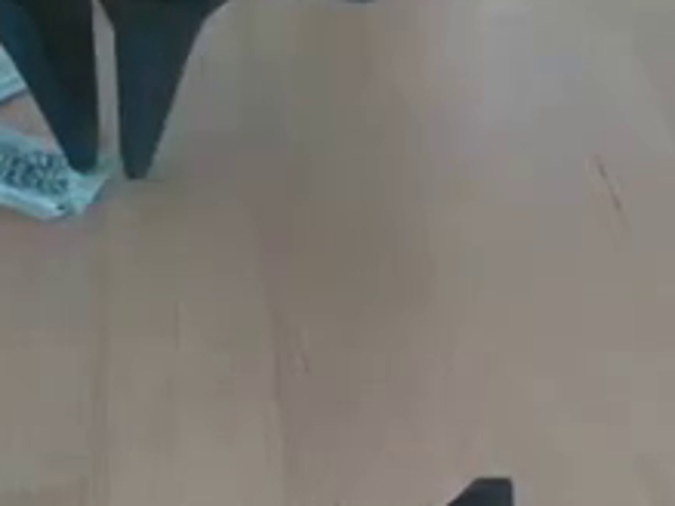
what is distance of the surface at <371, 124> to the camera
355 millimetres

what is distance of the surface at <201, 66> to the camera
389 millimetres

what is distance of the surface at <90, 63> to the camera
348 millimetres

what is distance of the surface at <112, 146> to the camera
368 millimetres

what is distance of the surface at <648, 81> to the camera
347 millimetres

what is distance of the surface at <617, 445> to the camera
259 millimetres

